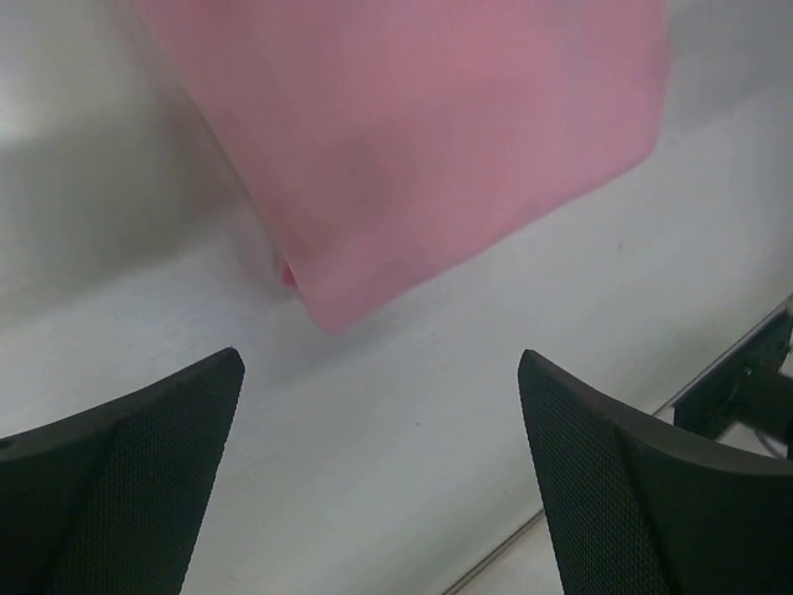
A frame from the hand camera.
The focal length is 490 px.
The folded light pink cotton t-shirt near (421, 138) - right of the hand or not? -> yes
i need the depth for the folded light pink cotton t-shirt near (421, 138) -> 21.2 cm
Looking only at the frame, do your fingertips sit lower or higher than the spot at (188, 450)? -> higher
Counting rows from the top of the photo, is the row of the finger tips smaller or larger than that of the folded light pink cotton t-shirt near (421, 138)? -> larger
